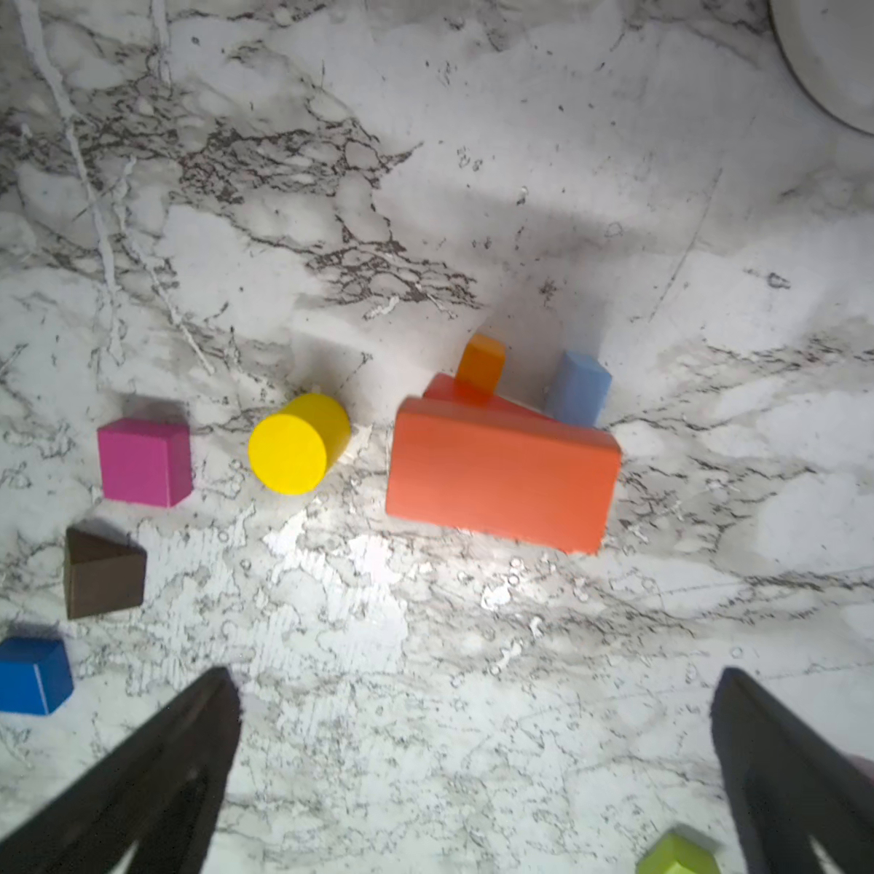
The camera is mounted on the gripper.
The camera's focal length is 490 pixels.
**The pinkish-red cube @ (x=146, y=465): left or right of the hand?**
Going by the photo, left.

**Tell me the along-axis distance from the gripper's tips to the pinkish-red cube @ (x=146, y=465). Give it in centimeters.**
Still 11.1cm.

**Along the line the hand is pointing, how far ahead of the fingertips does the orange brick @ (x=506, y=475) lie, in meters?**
0.047m or so.

